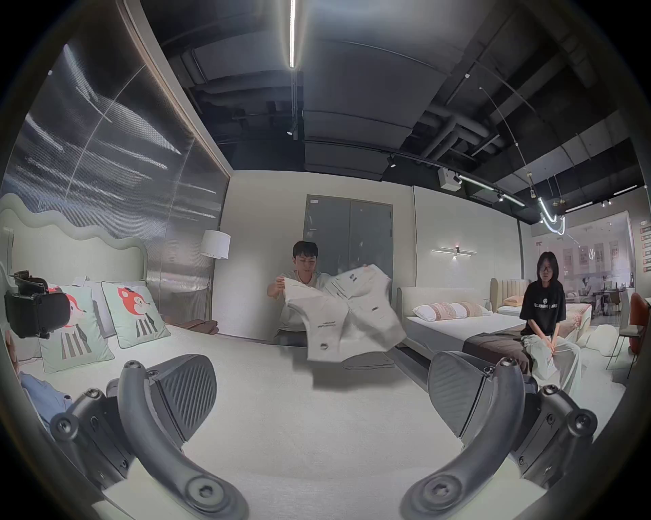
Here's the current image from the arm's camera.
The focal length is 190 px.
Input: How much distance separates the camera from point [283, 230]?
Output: 2.877 m
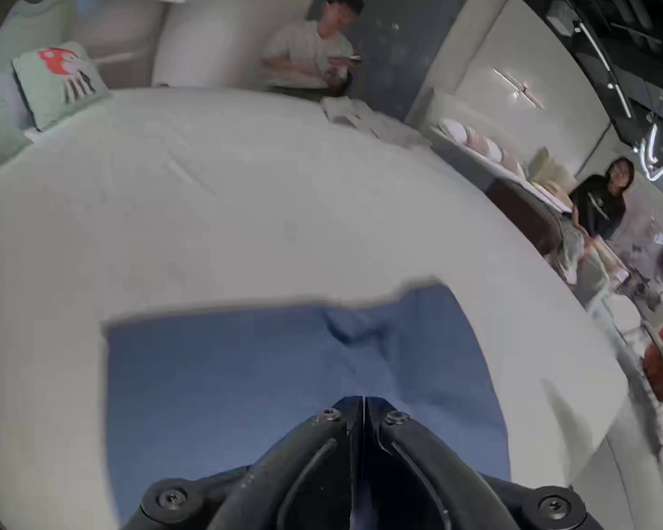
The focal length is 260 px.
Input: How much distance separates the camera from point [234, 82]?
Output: 2.011 m
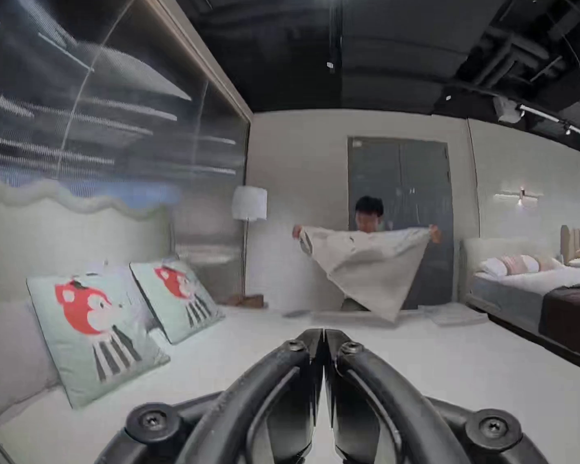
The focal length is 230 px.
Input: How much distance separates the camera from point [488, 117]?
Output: 2.471 m
